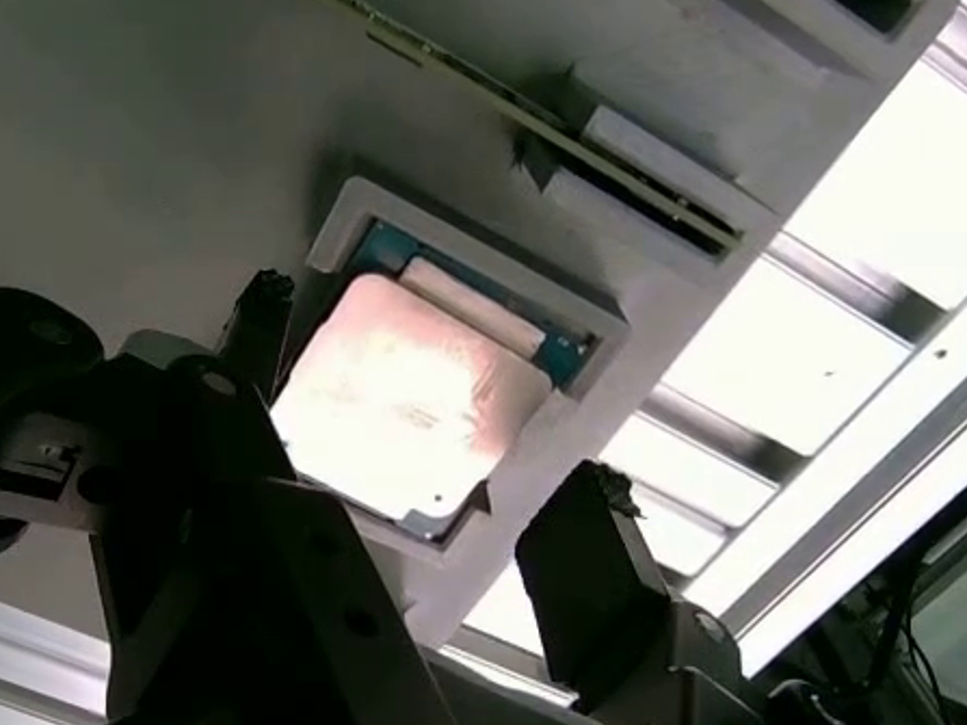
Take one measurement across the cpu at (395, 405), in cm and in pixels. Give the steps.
Real size ≈ 4.3 cm
Opposite edges: (303, 349), (493, 464)
Size in pixels = √((493 − 303)² + (464 − 349)²) = 222 px
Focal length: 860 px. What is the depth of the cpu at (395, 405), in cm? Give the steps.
Depth = focal length × real size ÷ size in pixels = 860 × 4.3 ÷ 222 = 16.7 cm
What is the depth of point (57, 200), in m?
0.155
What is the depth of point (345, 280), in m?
0.149
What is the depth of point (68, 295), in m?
0.166
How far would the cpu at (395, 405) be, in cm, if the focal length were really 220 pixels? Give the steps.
Depth = focal length × real size ÷ size in pixels = 220 × 4.3 ÷ 222 = 4.3 cm
